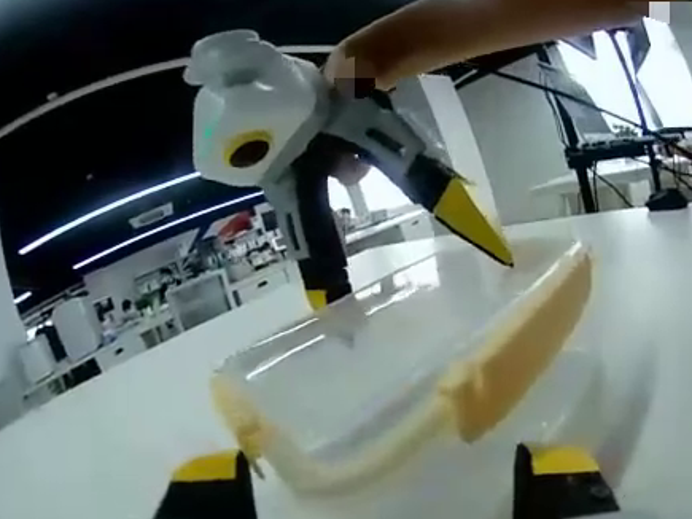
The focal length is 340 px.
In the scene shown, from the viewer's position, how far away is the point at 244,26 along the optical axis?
2.27 m

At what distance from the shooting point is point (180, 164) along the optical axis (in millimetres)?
4207

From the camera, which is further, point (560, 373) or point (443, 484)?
point (560, 373)

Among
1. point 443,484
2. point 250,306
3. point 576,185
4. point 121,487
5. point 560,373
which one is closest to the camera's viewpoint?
point 443,484

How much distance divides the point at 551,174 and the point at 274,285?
4159 mm

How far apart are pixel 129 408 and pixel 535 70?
219.92 inches

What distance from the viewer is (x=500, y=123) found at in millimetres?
4584

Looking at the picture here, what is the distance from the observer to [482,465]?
0.13 meters

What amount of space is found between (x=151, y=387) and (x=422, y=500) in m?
0.54

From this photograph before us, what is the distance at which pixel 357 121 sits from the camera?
0.587 ft

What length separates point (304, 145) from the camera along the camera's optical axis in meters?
0.20

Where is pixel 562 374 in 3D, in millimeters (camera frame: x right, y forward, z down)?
(134, 168, 70)

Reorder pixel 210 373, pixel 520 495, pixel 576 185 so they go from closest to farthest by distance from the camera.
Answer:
pixel 520 495
pixel 210 373
pixel 576 185

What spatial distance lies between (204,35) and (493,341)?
3081mm

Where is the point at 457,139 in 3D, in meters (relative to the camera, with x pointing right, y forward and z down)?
(1.516, 4.318, -1.717)

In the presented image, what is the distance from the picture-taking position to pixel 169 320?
2.21 metres

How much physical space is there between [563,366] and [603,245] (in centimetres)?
29.5

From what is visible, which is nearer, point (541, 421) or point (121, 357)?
point (541, 421)

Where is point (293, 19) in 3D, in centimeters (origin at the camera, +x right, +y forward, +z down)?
(-52.4, 244.7, -217.7)

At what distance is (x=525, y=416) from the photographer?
15.0 cm

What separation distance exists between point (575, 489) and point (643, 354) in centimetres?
15.4

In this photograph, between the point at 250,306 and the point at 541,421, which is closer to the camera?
the point at 541,421

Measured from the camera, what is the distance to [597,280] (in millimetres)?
273
